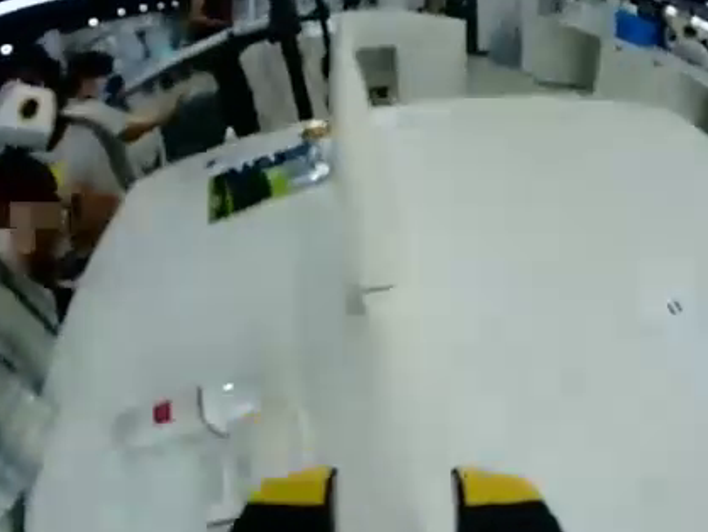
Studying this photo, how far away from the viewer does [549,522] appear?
0.196ft

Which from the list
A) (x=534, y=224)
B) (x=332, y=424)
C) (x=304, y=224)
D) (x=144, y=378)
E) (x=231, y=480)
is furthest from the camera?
(x=304, y=224)

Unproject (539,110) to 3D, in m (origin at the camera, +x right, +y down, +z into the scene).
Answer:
(0.292, -0.267, 0.487)

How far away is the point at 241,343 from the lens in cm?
24.2

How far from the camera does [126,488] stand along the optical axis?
17.0 centimetres

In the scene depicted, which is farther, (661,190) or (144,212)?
(144,212)

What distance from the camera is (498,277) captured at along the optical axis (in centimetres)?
24.6

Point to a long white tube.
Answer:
(363,248)

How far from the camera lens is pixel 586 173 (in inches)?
13.29

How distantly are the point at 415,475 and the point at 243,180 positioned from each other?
378 millimetres

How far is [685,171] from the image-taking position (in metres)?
0.335

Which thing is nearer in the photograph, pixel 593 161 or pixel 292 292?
pixel 292 292

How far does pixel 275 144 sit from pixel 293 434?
1.364 ft

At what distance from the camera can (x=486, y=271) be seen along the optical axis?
0.251 meters

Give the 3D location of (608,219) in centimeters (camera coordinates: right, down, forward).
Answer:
(24.2, -5.4, 27.7)

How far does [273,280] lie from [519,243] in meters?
0.202

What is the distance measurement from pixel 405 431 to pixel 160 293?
254mm

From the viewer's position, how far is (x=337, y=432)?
18.4 cm
